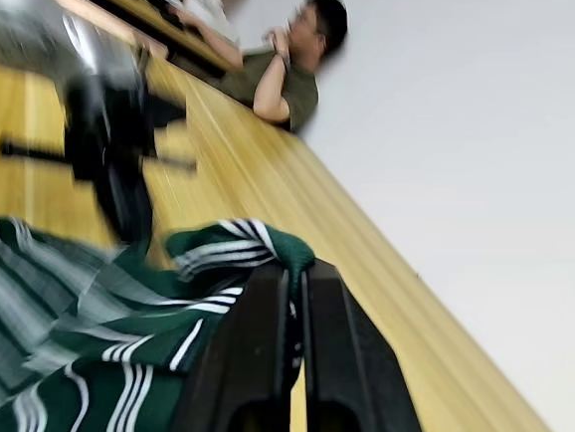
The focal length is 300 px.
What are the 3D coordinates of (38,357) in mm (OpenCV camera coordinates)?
(-169, 96, 203)

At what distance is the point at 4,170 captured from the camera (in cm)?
31.3

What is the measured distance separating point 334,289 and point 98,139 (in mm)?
220

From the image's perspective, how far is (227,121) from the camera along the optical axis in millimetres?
814

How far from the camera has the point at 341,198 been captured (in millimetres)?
925

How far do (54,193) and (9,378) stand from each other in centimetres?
20.3

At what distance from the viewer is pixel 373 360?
5.8cm

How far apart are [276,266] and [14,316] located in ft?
0.780

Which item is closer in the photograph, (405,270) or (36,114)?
(36,114)

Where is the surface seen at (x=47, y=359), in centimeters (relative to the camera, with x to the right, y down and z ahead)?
(-16.3, 9.8, 20.4)

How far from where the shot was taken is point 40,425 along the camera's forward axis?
0.579ft

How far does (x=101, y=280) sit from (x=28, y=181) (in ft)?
0.508

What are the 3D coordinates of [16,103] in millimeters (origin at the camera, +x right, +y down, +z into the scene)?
(-339, -141, 394)

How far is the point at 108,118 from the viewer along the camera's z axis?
224 millimetres

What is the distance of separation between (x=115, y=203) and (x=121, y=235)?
2.3 centimetres

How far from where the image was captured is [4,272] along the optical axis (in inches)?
9.14

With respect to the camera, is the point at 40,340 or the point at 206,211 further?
the point at 206,211

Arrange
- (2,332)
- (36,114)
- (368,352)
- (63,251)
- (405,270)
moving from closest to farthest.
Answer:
(368,352) < (2,332) < (63,251) < (36,114) < (405,270)

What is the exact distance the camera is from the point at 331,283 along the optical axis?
0.075 metres

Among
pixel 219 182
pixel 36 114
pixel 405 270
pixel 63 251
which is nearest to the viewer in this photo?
pixel 63 251

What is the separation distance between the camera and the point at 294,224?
23.85 inches

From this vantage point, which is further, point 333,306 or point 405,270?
point 405,270

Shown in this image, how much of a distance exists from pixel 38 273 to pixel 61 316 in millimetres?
43
